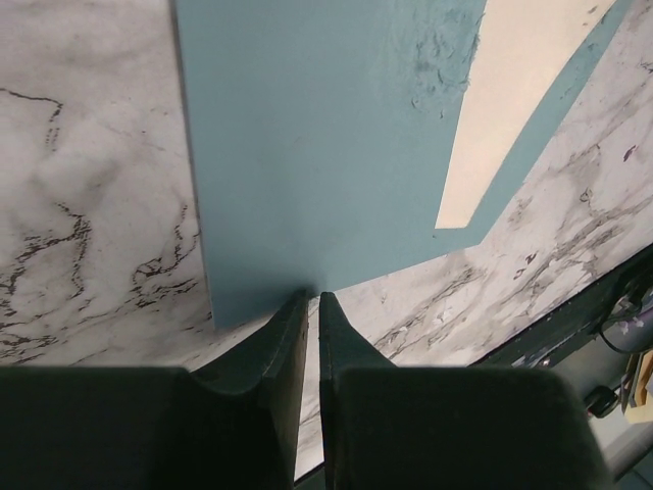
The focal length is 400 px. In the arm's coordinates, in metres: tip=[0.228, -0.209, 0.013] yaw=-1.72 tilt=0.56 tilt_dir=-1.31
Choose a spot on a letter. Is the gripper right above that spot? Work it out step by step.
Letter: pixel (510, 102)
Spot straight below the gripper: (307, 295)
Gap right in the picture ≈ 0.086 m
Gap up in the picture ≈ 0.058 m
Picture right, in the arm's axes = (cos(yaw), sin(yaw)) = (cos(-1.72), sin(-1.72)) = (-0.149, -0.989)
Picture up, in the arm's axes = (-sin(yaw), cos(yaw)) = (0.989, -0.149)
Move = gap right × picture right + gap up × picture up = 0.086 × (-0.149, -0.989) + 0.058 × (0.989, -0.149) = (0.045, -0.094) m
New position = tip + move = (0.228, -0.209) + (0.045, -0.094) = (0.273, -0.303) m
Length of the move = √(0.045² + (-0.094)²) = 0.104 m
Lined up (within 0.02 m)? 0.104 ≥ 0.02, so no
